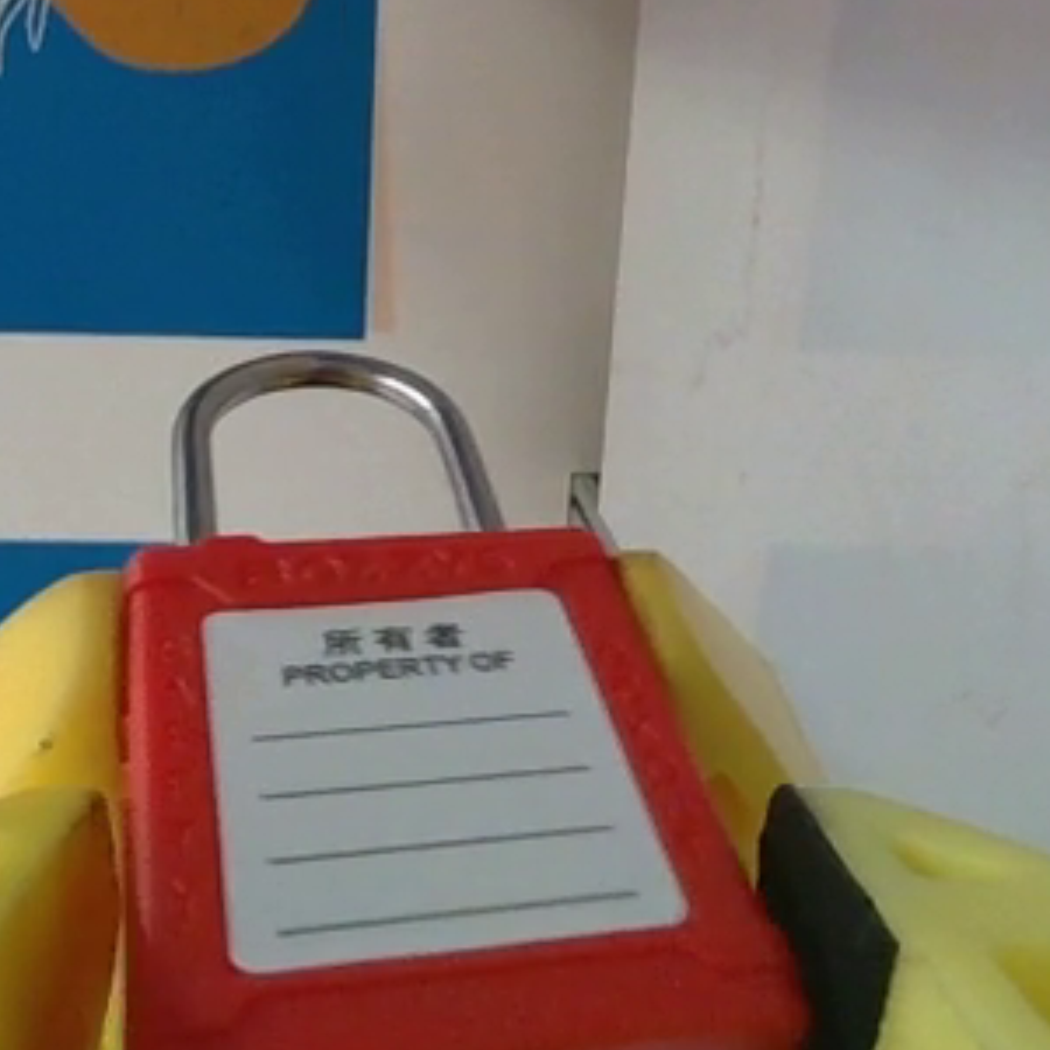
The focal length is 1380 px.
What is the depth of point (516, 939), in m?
0.079
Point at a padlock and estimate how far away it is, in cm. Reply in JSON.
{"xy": [442, 904], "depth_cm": 8.1}
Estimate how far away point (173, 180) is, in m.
0.729
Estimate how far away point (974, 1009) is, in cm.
6.3
